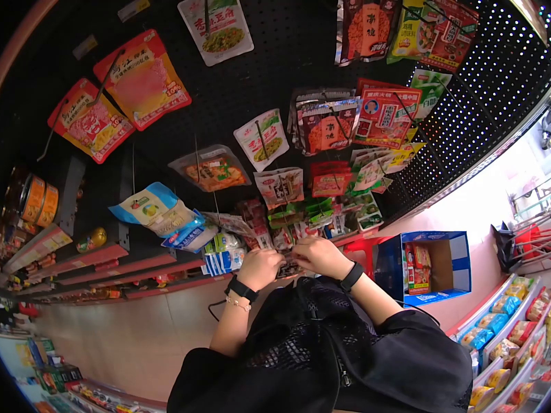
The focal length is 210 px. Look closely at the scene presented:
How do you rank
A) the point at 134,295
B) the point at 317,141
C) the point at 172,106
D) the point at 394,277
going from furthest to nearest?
the point at 134,295 > the point at 394,277 > the point at 317,141 > the point at 172,106

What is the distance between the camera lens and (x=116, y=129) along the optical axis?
29.0cm

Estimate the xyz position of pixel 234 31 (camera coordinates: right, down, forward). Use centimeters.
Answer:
(-8.1, -32.3, 28.9)

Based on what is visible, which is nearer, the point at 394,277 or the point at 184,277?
the point at 394,277

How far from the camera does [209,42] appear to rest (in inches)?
11.52

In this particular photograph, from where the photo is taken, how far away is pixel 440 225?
121.5cm

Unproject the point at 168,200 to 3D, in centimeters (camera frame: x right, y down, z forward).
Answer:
(-22.7, -1.3, 40.9)

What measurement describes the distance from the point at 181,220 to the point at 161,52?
0.37 meters

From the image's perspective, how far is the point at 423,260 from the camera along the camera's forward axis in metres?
0.71

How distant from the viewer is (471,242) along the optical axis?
1.18m

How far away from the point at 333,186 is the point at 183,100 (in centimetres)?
51.5

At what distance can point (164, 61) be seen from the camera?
0.22m

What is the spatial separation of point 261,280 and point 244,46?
0.45 m

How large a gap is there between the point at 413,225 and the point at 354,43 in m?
1.31

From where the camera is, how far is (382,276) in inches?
26.73

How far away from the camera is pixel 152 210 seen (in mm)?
407

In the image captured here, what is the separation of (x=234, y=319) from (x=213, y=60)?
494mm

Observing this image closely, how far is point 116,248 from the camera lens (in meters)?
0.40

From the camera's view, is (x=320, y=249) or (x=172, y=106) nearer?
(x=172, y=106)

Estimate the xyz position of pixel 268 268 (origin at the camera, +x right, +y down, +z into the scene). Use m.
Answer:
(-0.014, 0.117, 0.391)

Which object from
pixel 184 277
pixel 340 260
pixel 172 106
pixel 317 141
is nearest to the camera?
pixel 172 106

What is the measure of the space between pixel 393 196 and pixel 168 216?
1516 mm

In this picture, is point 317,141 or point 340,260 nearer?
point 340,260
